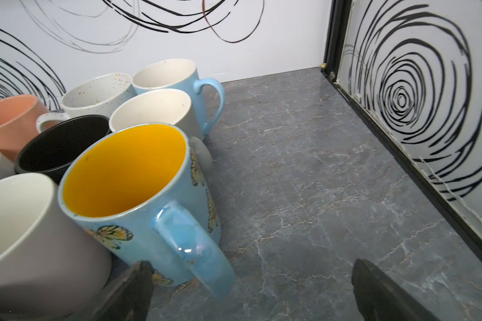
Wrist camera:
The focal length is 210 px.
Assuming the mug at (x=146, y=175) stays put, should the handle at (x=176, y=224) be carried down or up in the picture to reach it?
up

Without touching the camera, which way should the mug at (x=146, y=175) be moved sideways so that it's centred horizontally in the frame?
right

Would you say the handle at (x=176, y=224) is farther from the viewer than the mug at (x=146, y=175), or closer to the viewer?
closer

